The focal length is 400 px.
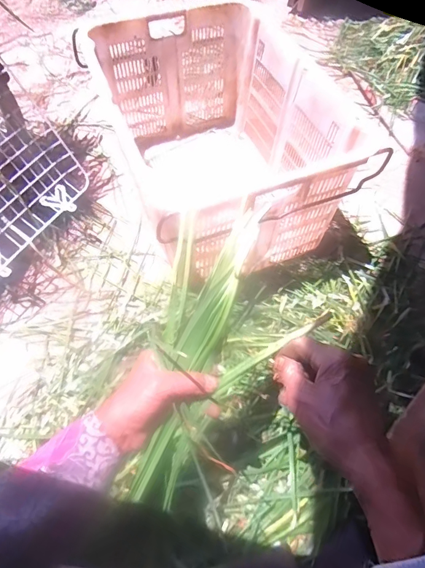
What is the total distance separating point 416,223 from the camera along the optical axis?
118.3 cm

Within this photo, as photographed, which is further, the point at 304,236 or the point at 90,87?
the point at 90,87

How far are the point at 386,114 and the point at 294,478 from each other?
131.6 cm

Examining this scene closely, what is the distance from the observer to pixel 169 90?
1245 mm

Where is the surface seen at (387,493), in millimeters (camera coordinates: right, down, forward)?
(120, 143, 277)

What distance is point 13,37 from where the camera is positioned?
1640 millimetres

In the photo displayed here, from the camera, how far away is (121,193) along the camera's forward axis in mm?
1221

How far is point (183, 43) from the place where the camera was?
115.5 cm

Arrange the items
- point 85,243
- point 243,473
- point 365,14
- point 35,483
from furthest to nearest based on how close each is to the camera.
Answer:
1. point 365,14
2. point 85,243
3. point 243,473
4. point 35,483

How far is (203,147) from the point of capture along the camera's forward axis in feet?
4.337

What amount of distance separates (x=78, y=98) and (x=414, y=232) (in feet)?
4.018

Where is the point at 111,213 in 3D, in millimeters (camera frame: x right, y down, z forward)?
(-295, -208, 1176)

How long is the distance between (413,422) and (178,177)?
0.946m

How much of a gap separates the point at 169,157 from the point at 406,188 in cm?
76.2

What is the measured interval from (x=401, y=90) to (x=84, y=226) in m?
1.250

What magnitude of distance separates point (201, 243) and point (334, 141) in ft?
1.304

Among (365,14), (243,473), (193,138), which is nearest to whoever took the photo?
(243,473)

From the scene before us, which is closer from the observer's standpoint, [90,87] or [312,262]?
[312,262]

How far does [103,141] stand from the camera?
52.52 inches

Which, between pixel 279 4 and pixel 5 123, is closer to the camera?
pixel 5 123

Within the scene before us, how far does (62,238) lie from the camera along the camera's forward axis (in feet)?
3.613

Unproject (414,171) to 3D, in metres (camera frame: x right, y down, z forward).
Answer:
(0.656, -0.367, 1.296)

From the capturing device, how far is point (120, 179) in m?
1.253
